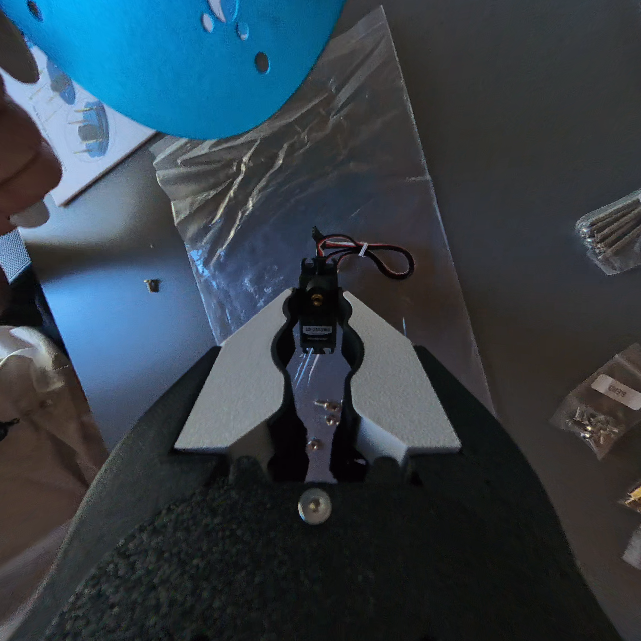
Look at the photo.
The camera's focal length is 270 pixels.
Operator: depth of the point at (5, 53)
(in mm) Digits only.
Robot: 104
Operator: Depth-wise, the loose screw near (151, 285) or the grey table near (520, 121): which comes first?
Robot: grey table
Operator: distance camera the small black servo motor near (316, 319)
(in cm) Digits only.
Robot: 13.8
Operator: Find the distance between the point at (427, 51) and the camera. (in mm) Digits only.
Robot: 160
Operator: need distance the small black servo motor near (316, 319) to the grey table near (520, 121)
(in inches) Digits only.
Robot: 6.5
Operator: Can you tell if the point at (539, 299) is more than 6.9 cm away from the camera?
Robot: yes
